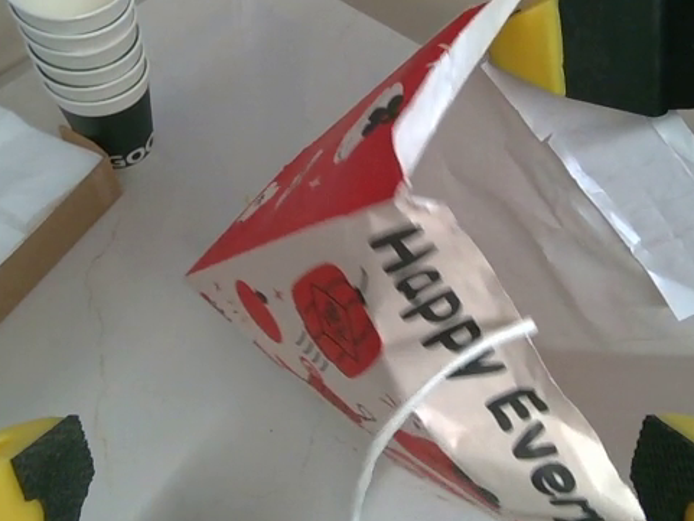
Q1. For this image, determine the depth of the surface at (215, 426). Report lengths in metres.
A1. 0.445 metres

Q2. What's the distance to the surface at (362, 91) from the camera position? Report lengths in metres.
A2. 0.641 metres

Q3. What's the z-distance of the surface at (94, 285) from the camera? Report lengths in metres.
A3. 0.490 metres

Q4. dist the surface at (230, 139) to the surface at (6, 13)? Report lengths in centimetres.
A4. 26.8 centimetres

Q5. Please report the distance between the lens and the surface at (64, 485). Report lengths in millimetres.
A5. 90 millimetres

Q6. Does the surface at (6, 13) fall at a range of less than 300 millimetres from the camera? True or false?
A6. false

